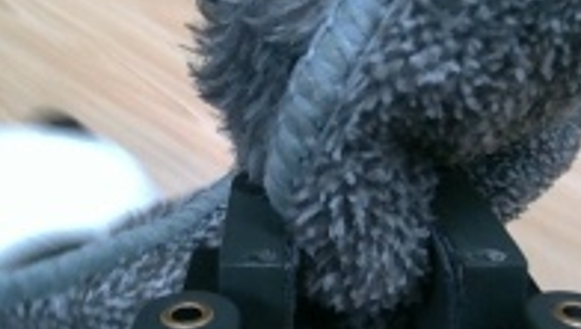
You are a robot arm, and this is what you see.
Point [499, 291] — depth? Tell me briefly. It's 2.9 in away.
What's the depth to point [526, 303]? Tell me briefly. About 2.8 in from the camera.
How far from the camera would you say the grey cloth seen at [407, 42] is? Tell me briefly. It's 2.9 in away.
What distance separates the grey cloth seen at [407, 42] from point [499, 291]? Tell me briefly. About 1.2 in, straight-line.
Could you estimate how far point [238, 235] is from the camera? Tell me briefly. About 3.1 in from the camera.
